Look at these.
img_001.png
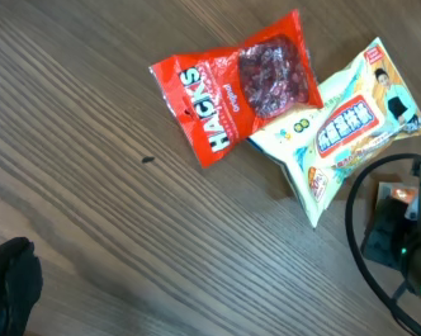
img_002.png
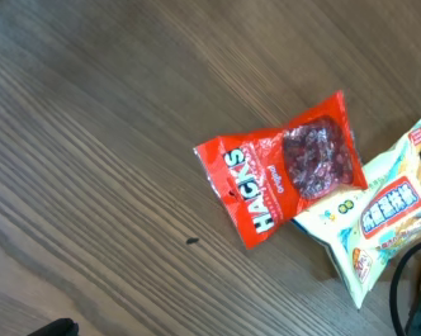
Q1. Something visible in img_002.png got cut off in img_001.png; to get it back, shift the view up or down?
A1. up

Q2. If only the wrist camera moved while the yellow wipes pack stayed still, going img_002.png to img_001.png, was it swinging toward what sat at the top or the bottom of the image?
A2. the bottom

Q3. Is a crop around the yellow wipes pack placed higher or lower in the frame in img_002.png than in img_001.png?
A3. lower

